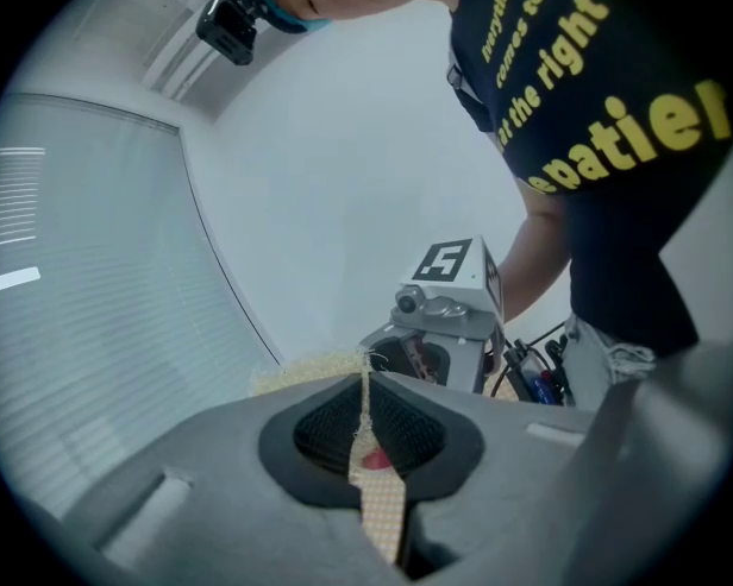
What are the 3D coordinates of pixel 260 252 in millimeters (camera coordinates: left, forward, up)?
(461, 695, 175)

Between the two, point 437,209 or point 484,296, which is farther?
point 437,209

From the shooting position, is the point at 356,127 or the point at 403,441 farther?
the point at 356,127

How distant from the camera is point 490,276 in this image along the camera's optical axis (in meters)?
0.135

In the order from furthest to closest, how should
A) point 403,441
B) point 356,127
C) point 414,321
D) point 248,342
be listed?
point 356,127
point 248,342
point 414,321
point 403,441

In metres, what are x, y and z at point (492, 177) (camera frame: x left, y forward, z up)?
(-0.475, 0.522, 0.436)

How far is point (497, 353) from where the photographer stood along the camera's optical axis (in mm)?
129

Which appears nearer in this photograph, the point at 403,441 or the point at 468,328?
the point at 403,441

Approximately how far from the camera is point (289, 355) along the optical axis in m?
0.581

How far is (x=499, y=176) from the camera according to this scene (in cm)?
51.3

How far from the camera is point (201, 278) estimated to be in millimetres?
432

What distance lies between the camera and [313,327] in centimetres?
73.9

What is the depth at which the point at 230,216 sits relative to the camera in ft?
2.008

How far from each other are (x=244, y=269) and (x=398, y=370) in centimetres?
65.4

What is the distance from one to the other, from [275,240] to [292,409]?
0.764m

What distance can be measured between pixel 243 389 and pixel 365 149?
3.042 ft

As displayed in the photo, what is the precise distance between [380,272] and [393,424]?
61.8cm

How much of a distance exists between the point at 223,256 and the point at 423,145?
2.774ft

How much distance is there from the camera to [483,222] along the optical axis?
570mm

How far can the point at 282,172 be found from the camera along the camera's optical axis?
63.7 centimetres

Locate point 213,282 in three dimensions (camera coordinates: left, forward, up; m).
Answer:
(0.487, 0.466, 0.033)

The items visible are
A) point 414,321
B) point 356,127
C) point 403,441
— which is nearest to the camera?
point 403,441

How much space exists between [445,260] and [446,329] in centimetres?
6.3
